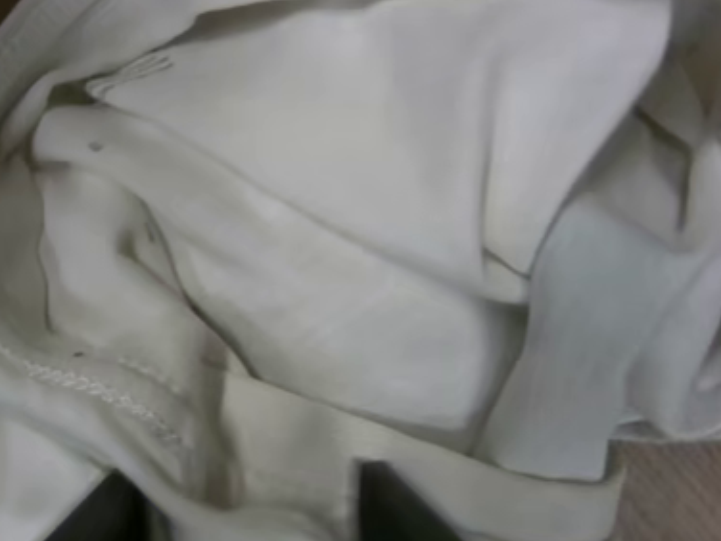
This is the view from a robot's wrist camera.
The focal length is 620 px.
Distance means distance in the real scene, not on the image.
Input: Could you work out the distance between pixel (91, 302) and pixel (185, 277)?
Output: 0.015 m
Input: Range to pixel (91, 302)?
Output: 0.094 m
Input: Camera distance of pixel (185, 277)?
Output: 0.099 m
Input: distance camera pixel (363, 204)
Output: 0.096 m
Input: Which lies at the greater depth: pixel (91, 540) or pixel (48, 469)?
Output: Pixel (48, 469)
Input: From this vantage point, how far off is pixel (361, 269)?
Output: 0.098 m
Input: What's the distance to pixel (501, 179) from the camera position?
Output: 0.094 m
